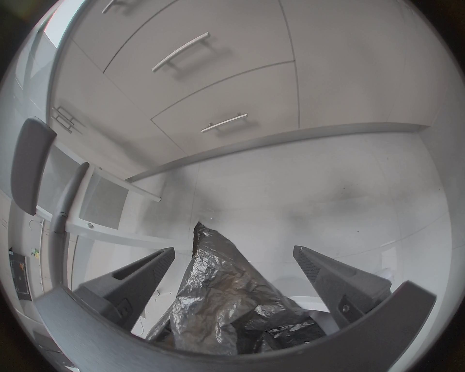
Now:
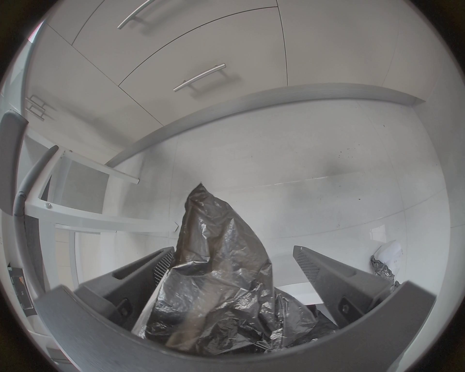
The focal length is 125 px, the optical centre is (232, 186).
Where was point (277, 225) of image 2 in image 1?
[284, 251]
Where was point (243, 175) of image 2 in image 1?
[257, 206]
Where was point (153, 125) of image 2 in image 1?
[179, 154]
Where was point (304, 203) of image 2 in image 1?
[309, 233]
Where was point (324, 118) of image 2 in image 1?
[331, 155]
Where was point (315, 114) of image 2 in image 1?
[323, 151]
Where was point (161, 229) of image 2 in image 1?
[183, 248]
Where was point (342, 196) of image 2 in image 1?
[343, 227]
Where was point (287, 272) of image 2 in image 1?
[291, 291]
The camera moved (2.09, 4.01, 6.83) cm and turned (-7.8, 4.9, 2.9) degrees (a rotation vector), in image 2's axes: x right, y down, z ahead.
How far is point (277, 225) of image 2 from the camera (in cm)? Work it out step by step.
Same point in image 1: (284, 251)
Lens distortion: too large to triangulate
Depth ≈ 30.9 cm
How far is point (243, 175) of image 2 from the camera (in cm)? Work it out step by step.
Same point in image 1: (257, 206)
Lens distortion: small
Corrected for the turn = (257, 206) rotated by (7.8, -4.9, -2.9) degrees = (246, 188)
Parallax in y = 188 - 175 = 13 px
Pixels from centre = 188 - 186 = 2 px
Depth = (focal length × move down - pixels from centre × move ahead) / parallax = (125 × 4.01 - 2 × 6.83) / 13 = (501.25 - 13.66) / 13 = 487.59 / 13 = 37.5 cm
